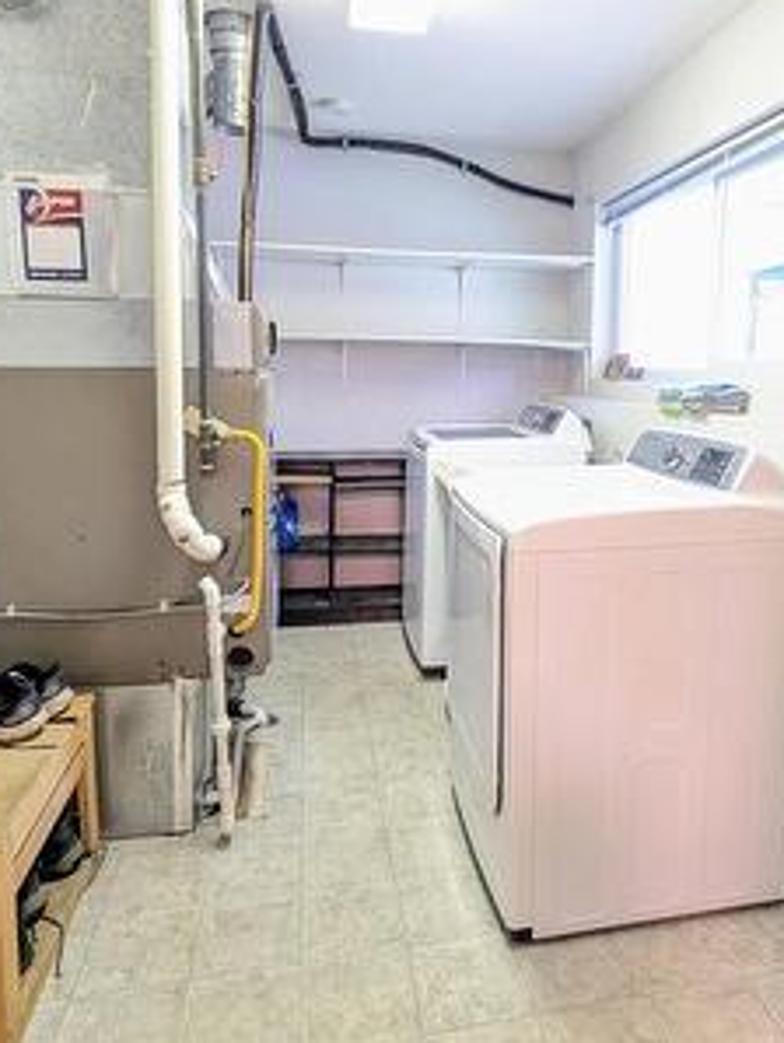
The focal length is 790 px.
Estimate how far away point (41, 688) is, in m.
1.903
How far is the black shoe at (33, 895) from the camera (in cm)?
166.0
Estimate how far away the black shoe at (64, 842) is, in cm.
186.8
